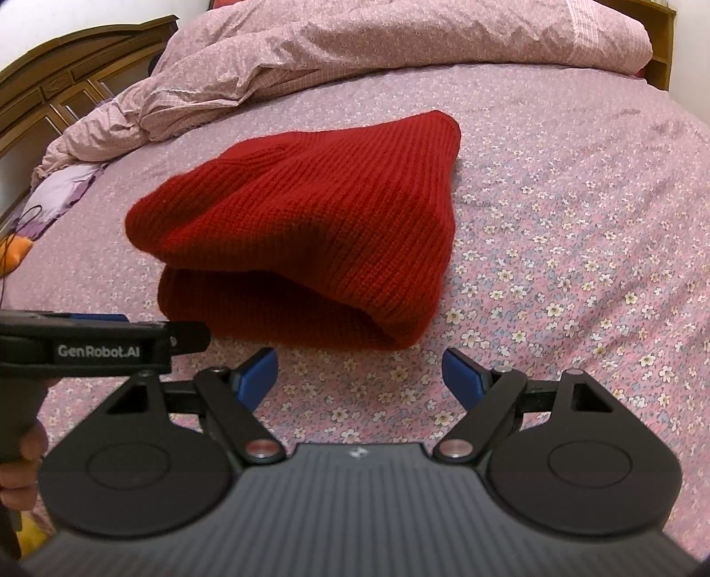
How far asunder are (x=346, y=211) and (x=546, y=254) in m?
0.17

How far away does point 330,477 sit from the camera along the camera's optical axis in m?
0.05

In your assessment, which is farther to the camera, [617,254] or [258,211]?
[617,254]

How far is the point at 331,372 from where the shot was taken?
8.09 inches

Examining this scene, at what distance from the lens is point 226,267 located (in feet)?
0.57

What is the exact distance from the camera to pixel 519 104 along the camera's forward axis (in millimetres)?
415

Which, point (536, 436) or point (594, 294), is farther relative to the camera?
point (594, 294)

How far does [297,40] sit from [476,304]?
26.40 inches

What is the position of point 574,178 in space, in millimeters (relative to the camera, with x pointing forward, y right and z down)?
(269, 214, -96)

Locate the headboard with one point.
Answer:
(67, 80)

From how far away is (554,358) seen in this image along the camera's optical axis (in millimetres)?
180

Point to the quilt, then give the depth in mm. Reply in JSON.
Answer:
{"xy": [355, 49], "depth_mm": 587}

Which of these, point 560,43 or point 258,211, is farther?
point 560,43

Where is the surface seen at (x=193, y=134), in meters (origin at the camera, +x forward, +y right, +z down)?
(0.649, -0.386, -0.327)

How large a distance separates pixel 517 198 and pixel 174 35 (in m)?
1.58

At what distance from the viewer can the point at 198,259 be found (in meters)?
0.17

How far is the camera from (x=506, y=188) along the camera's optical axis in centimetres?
28.5

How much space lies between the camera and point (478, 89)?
480mm

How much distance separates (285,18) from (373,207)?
1.06 m
